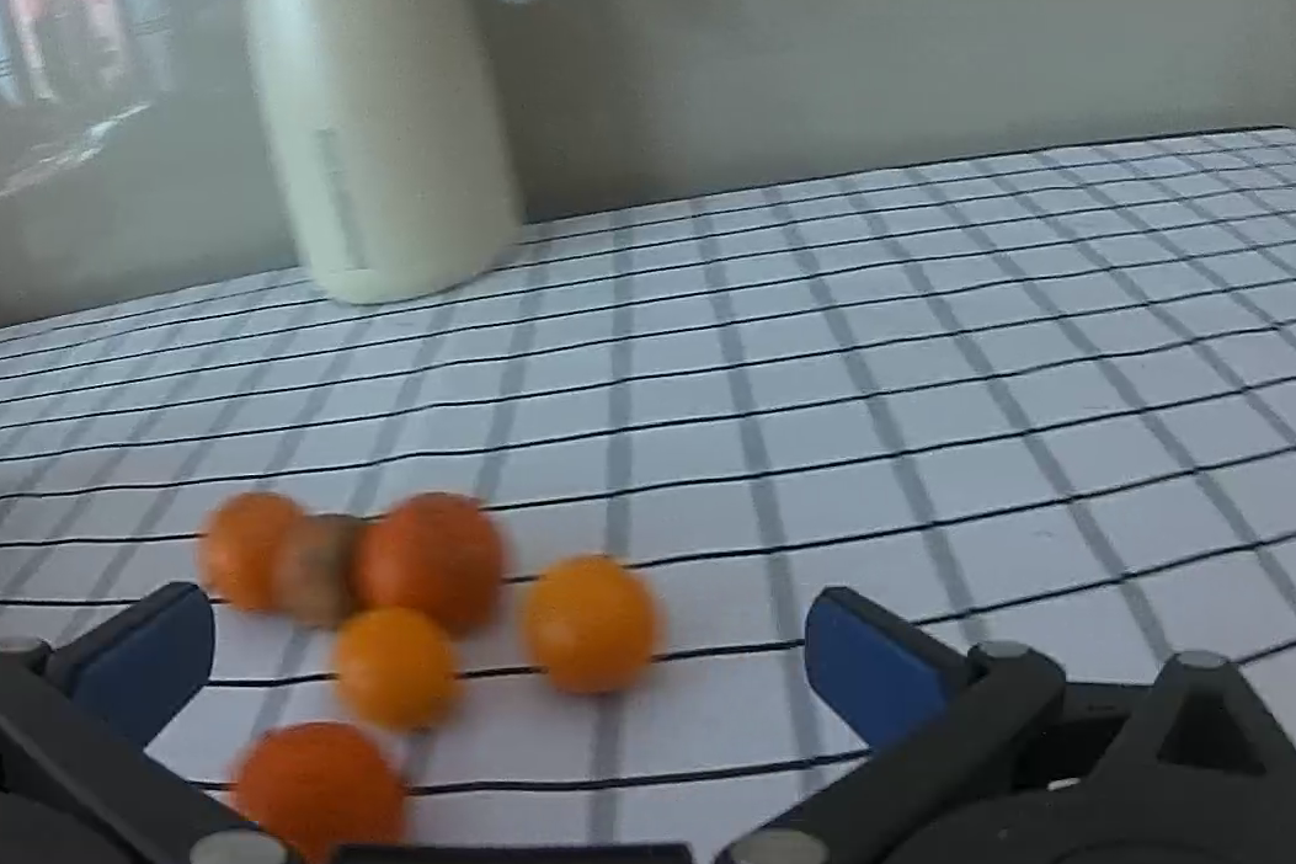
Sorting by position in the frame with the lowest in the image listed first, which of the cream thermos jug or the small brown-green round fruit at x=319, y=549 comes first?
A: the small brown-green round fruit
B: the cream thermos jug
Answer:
A
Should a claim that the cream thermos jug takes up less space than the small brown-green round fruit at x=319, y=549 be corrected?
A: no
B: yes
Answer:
B
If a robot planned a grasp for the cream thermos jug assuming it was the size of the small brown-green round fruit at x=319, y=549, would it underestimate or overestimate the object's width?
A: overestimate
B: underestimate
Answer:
B
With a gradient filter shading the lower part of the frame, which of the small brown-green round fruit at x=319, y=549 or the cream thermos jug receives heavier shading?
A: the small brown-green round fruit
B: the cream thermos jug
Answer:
A
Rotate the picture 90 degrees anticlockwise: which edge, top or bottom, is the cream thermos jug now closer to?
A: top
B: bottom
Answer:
B
